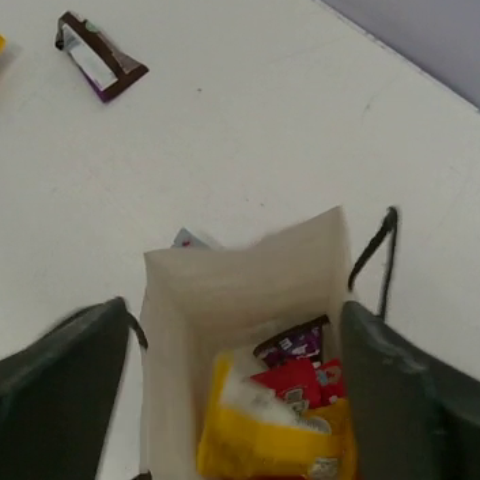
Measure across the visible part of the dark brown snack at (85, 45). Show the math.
Actual size ≈ 10.5 cm
Endpoints: (59, 19), (127, 87)
Size in pixels = √((127 - 59)² + (87 - 19)²) = 96 px
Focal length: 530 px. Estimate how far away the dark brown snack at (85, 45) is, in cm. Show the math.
Distance = focal length · actual size / size in pixels = 530 · 10.5 / 96 = 58.0 cm
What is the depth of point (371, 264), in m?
0.463
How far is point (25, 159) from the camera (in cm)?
54.9
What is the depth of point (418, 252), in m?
0.463
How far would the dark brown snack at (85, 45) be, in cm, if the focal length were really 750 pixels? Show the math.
Distance = focal length · actual size / size in pixels = 750 · 10.5 / 96 = 82.0 cm
